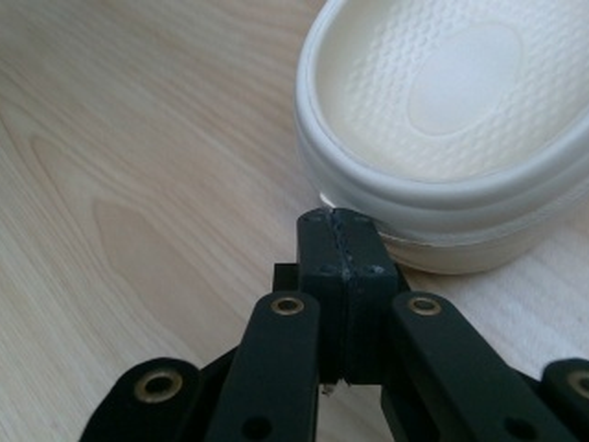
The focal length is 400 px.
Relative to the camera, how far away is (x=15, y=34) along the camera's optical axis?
230 mm

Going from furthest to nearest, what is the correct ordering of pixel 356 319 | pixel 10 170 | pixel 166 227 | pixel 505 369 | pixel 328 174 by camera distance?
pixel 10 170 → pixel 166 227 → pixel 328 174 → pixel 356 319 → pixel 505 369

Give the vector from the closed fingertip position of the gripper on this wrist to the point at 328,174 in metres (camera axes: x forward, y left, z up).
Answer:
(-0.006, 0.001, 0.021)

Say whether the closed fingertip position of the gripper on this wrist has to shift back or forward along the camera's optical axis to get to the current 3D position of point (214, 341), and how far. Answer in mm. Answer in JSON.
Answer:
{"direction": "forward", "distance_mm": 26}

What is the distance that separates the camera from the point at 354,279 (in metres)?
0.077

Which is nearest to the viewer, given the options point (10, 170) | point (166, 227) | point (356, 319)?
point (356, 319)

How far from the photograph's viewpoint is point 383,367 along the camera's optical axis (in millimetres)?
79

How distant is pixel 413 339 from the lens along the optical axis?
65 mm

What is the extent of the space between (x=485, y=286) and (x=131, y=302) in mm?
125

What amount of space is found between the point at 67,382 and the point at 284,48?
160mm

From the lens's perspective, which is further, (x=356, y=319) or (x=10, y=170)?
(x=10, y=170)

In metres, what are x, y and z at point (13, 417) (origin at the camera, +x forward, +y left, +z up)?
(0.147, 0.103, -0.072)

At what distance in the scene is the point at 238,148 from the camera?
16.5 cm

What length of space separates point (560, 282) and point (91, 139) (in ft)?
0.644

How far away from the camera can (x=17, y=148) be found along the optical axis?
0.644 feet

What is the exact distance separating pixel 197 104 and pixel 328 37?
7.9 cm

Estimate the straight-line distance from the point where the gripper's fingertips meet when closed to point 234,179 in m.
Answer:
0.064

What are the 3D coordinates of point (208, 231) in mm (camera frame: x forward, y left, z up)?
(154, 33, -4)

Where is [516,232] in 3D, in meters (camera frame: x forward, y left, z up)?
(0.096, -0.054, -0.003)

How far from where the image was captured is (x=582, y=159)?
8.7 cm

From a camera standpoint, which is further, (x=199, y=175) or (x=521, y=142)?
(x=199, y=175)

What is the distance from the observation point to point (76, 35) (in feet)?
0.710

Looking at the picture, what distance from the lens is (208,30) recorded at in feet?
0.634

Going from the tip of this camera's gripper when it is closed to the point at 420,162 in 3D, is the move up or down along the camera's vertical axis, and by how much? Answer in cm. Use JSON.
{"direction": "up", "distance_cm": 2.4}

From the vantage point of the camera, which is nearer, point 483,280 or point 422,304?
point 422,304

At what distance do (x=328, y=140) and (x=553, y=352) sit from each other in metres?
0.089

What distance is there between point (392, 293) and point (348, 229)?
0.069 feet
